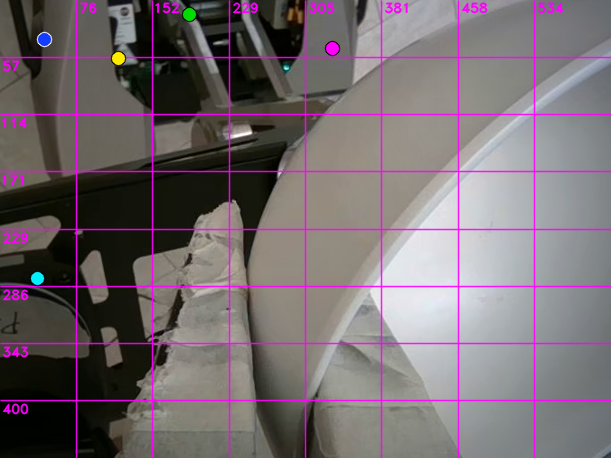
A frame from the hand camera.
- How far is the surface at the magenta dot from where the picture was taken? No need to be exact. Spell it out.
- One hundred three centimetres
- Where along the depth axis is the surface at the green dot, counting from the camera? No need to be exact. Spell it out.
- Eighty-seven centimetres
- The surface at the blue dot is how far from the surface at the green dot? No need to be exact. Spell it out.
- Twenty-two centimetres
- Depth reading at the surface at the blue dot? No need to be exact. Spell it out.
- Eighty-three centimetres
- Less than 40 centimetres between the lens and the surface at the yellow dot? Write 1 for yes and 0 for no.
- 0
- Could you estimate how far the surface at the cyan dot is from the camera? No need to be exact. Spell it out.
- Twenty-six centimetres
